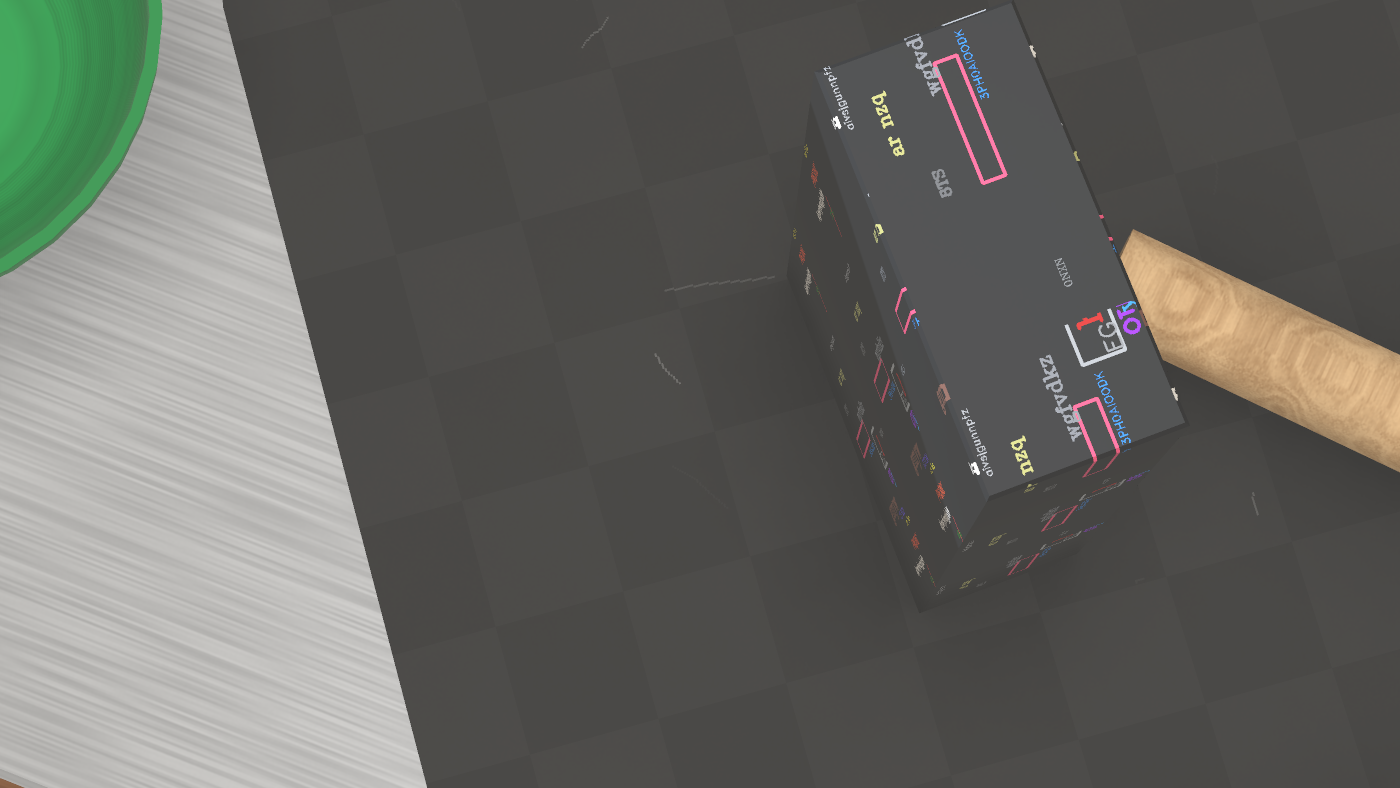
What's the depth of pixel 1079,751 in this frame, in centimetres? 71.9
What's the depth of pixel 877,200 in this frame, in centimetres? 57.0
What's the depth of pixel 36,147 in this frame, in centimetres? 74.0
